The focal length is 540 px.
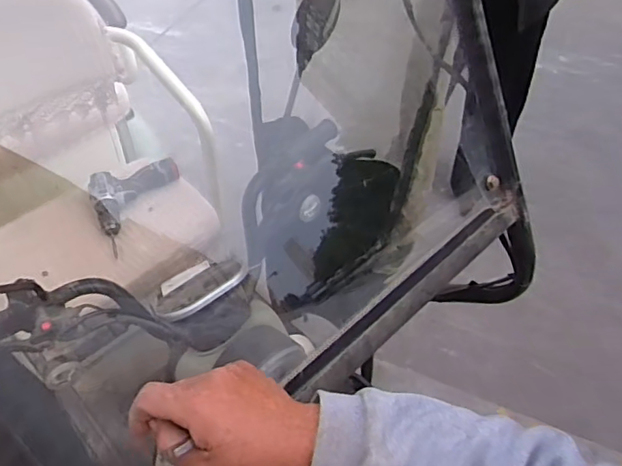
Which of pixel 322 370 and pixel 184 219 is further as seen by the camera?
pixel 184 219

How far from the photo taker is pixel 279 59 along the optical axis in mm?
938

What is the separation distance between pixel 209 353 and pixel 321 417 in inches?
18.47

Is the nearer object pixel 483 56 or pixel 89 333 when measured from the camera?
pixel 483 56

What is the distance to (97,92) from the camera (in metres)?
1.253

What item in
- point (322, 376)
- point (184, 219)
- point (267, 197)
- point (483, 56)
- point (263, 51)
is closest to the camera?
point (322, 376)

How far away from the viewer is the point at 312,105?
1017mm

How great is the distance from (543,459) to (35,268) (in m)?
1.062

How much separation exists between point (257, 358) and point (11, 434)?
502 millimetres

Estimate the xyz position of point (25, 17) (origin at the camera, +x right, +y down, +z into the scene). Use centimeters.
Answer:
(-56.7, -42.9, 106.4)

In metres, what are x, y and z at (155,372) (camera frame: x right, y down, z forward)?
(-0.366, 0.327, 1.257)

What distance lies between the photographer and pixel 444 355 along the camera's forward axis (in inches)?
75.48

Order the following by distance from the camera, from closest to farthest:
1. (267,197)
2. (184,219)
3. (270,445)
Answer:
(270,445) < (267,197) < (184,219)

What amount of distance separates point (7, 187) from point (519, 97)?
69.50 inches

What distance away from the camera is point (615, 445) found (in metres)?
1.615

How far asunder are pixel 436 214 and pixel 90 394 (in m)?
0.871

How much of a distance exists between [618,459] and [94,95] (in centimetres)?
174.3

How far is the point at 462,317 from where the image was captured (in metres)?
1.878

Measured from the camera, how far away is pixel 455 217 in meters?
0.833

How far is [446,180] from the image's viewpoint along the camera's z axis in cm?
81.6

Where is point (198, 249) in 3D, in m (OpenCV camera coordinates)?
(-0.267, 0.040, 1.275)

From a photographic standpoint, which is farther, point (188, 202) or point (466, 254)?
point (188, 202)

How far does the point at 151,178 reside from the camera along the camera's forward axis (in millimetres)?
1253
